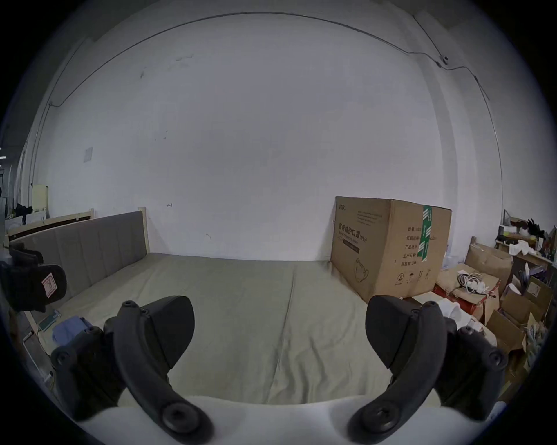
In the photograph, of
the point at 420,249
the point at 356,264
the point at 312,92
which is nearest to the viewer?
the point at 420,249

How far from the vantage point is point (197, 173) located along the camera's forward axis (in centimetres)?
106.8

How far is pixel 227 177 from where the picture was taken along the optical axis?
1.091 m

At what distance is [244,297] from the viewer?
70.8cm

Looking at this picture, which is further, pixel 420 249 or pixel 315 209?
pixel 315 209

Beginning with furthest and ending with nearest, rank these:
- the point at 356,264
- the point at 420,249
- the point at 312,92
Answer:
the point at 312,92 → the point at 356,264 → the point at 420,249

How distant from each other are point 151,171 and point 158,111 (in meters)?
0.533

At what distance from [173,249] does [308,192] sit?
114.8 cm

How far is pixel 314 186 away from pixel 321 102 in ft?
2.226

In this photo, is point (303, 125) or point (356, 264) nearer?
point (356, 264)

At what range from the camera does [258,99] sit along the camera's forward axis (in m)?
1.001

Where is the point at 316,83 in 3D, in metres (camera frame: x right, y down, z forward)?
(0.301, -1.119, 0.982)

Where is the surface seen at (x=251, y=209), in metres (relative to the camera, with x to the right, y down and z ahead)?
(-0.191, -0.093, 1.140)

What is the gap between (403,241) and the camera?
0.590 m

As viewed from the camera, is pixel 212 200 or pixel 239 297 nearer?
pixel 239 297

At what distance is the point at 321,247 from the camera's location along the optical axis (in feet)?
4.012

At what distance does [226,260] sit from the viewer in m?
1.119

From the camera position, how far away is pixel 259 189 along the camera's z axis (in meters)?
1.121

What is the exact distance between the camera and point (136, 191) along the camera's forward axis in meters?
1.031

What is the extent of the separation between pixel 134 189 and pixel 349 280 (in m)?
1.757

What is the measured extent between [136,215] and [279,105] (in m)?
1.360

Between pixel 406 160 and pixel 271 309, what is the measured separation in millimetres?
1557

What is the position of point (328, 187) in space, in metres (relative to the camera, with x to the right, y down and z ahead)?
(0.368, -0.257, 1.149)
